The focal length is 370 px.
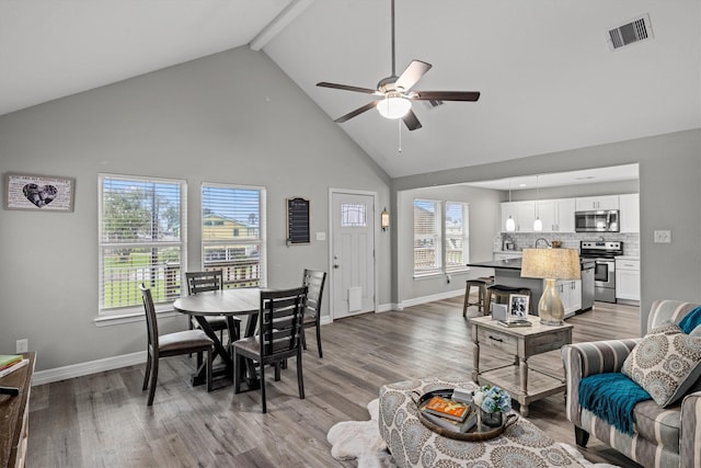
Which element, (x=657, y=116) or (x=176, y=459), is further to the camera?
(x=657, y=116)

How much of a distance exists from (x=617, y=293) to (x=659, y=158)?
14.9 ft

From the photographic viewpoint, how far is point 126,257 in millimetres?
4055

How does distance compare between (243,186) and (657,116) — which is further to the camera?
(243,186)

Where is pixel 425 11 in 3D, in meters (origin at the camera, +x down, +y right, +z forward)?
(-2.15, 0.73, 3.56)

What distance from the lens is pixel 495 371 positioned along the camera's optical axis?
11.0 feet

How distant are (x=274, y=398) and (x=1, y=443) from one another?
2204 millimetres

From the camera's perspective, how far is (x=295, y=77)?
17.4 ft

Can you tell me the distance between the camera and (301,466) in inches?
89.9

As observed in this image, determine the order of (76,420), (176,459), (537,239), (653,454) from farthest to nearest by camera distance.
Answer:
(537,239)
(76,420)
(176,459)
(653,454)

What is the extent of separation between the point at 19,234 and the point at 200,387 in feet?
7.25

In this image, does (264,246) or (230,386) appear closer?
(230,386)

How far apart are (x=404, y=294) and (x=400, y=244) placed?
94cm

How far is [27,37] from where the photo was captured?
2.15m

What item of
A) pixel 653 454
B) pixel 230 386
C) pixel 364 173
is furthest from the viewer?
pixel 364 173

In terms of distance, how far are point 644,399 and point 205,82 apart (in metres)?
5.05

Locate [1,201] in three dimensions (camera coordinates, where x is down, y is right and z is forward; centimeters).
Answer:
(-30, -316, 334)

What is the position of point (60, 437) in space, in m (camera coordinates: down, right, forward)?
(1.43, -2.04, 2.59)

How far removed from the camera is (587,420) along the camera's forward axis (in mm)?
2297

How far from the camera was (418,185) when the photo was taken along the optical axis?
20.3 feet

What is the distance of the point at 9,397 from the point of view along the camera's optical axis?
151cm

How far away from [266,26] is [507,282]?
5123mm

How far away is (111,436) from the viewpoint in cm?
260
